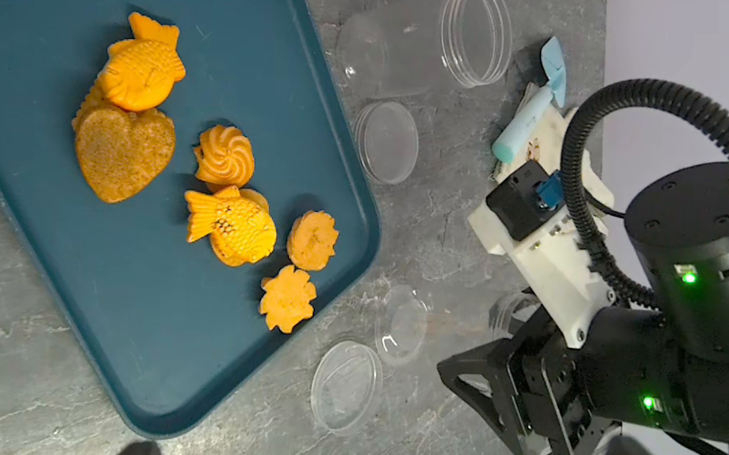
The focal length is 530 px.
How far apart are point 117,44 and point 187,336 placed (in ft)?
0.545

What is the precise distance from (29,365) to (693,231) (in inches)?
12.18

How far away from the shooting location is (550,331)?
278mm

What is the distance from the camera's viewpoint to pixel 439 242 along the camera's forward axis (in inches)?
19.81

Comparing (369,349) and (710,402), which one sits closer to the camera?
(710,402)

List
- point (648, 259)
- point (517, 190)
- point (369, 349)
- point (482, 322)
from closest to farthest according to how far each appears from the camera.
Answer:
point (648, 259)
point (517, 190)
point (369, 349)
point (482, 322)

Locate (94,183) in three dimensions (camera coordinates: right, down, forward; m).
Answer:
(-0.142, -0.023, 0.283)

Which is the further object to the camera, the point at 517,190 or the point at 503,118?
the point at 503,118

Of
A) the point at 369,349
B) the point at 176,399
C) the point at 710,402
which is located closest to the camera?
the point at 710,402

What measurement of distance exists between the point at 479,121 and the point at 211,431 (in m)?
0.358

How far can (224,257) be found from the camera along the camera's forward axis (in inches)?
13.44

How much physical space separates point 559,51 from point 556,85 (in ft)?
0.179

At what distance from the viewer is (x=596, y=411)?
27.8cm

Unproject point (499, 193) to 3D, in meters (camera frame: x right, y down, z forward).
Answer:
(0.070, -0.018, 0.277)

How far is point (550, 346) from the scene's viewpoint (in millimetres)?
271

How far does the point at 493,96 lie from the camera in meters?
0.550

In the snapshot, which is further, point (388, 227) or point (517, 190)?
point (388, 227)

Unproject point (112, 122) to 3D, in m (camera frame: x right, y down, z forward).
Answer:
(-0.129, -0.051, 0.271)

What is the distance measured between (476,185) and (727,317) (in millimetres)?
352

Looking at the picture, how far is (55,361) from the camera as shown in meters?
0.292

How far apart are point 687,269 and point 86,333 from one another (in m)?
0.288

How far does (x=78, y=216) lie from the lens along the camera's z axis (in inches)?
11.38

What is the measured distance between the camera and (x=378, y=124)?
0.424m
